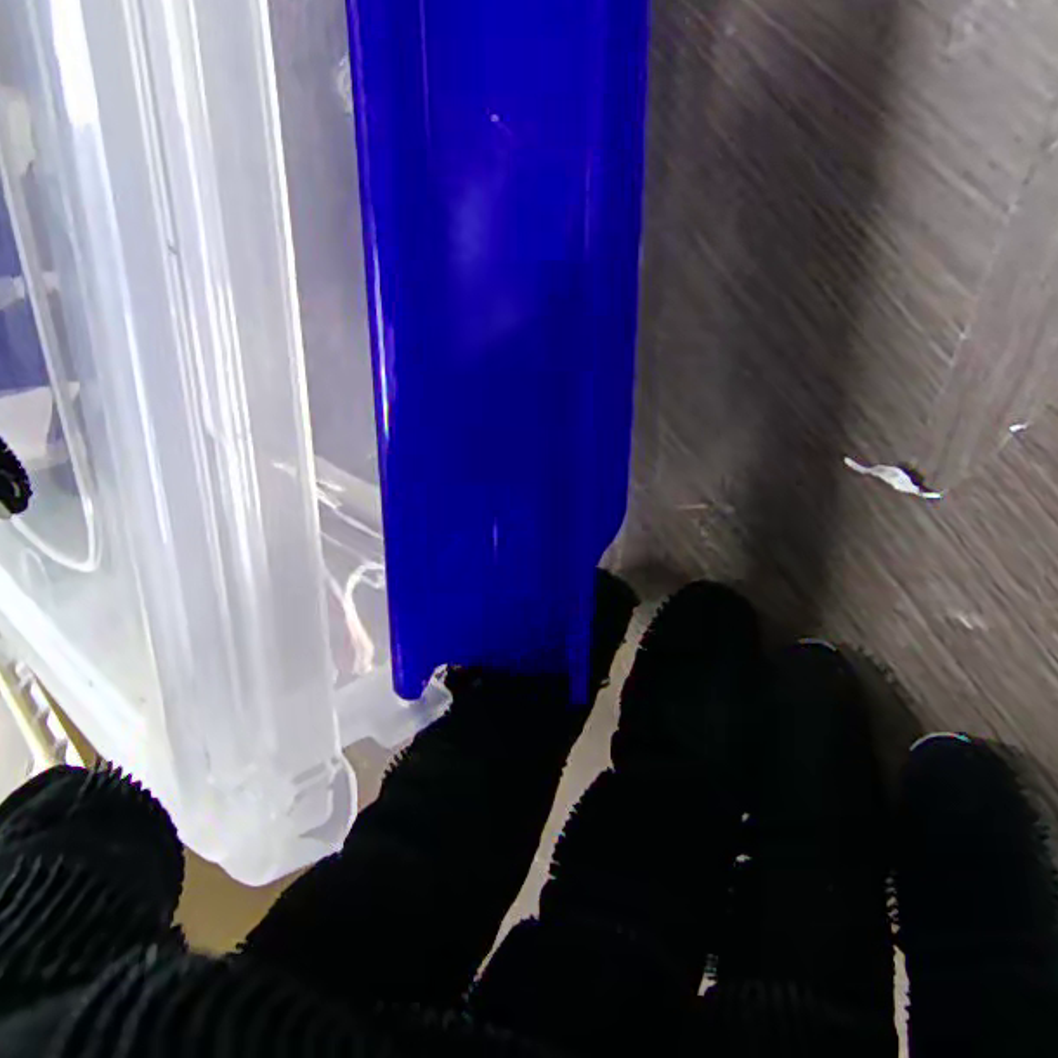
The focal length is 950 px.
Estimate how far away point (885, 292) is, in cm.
11.0
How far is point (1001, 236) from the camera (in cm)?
9.9
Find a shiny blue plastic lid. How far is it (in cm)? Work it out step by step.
Location: (486, 233)
Opposite edges: (366, 257), (639, 257)
Apparent span = 639 - 366 = 273 px
Physical span ≈ 2.8 cm
Distance from the camera = focal length · physical span / apparent span = 950 · 2.8 / 273 = 9.7 cm
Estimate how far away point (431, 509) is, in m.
0.11
